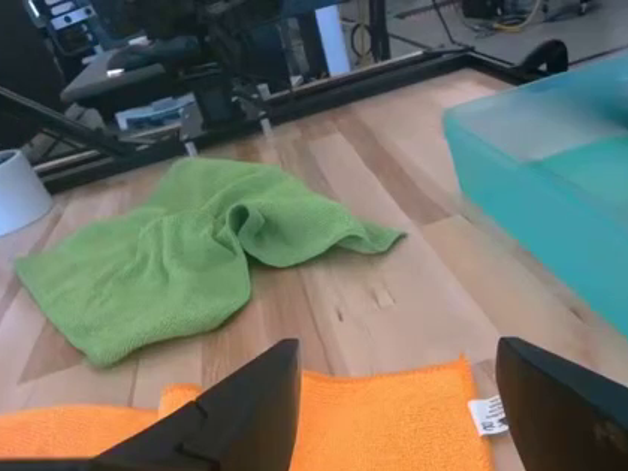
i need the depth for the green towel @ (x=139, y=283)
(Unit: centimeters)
41.0

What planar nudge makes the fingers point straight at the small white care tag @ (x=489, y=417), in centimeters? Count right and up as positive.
(5.4, -9.1)

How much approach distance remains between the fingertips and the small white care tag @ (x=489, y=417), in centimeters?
9.7

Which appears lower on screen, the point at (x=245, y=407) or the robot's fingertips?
the point at (x=245, y=407)

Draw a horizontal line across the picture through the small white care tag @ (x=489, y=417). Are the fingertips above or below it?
above

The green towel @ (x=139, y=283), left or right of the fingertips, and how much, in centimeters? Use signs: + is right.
-19.2

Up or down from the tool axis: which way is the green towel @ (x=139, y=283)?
down

